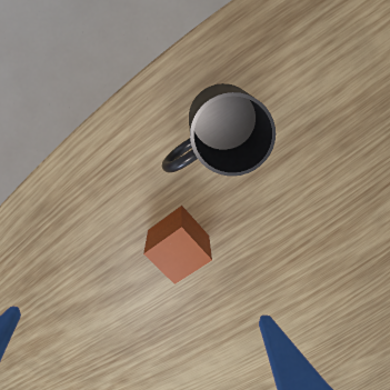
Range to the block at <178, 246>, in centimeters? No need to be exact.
35 cm
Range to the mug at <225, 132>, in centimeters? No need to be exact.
35 cm
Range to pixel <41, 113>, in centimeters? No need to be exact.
110 cm
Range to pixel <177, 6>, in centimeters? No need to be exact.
99 cm
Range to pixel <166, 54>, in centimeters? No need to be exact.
32 cm
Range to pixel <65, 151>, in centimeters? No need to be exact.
36 cm
